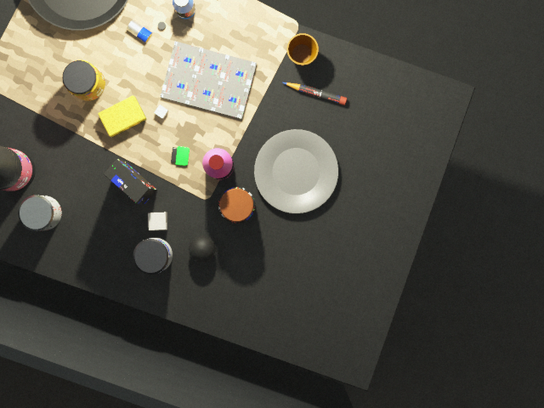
Prompt: depth from camera for the battery at 138,31
No need to be exact. Tell me briefly.
Response: Maybe 2.9 m.

Prompt: Estimate how far the spot at pixel 303,133 lies from the plug at 180,155 in the physical scene. No need to be exact. Tell me briefly.
Response: Somewhere around 0.3 m.

Prompt: is the spot at pixel 134,318 nearer to camera compared to the spot at pixel 80,6
Write 1 for yes and 0 for no.
Response: 0

